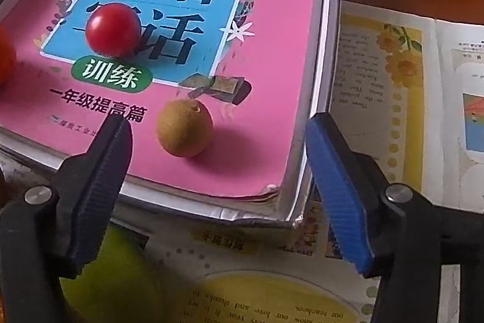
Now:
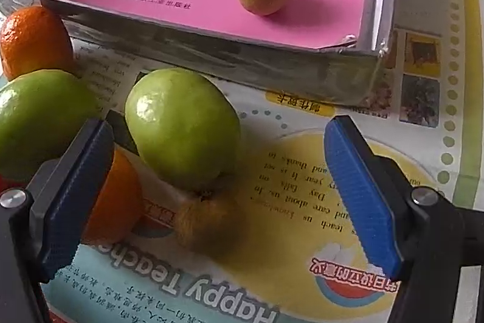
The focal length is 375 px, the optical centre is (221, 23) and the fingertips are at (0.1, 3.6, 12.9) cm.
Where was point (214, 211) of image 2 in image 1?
out of view
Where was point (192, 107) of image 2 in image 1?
[108, 273]
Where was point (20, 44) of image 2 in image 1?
out of view
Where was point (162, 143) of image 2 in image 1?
[83, 301]
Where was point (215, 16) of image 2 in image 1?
[138, 155]
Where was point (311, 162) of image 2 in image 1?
[233, 299]
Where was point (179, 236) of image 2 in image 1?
out of view
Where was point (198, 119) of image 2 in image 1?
[114, 284]
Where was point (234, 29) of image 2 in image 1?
[155, 174]
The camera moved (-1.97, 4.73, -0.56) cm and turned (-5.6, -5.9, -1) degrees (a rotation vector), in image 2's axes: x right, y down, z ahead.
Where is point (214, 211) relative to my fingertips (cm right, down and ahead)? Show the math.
Match in image 1: out of view, so can't triangulate
Depth by eye ≈ 11.3 cm
Right of the camera ≈ -0.2 cm
Down from the camera ≈ 6.2 cm
From the fingertips = (right, down, depth) - fingertips = (-0.2, 6.2, 11.3) - (0.1, 3.6, 12.9) = (-0.3, 2.6, -1.6) cm
Between the fingers? no
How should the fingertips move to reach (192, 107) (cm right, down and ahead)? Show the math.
Match in image 1: (108, 273)
Lens distortion: too large to triangulate
Depth by eye ≈ 12.2 cm
Right of the camera = (x - centre x) × depth / focal length = (192 - 221) × 12.2 / 375 = -0.9 cm
Down from the camera = (y - centre y) × depth / focal length = (107 - 23) × 12.2 / 375 = 2.7 cm
From the fingertips = (right, down, depth) - fingertips = (-0.9, 2.7, 12.2) - (0.1, 3.6, 12.9) = (-1.0, -0.9, -0.7) cm
Between the fingers? maybe
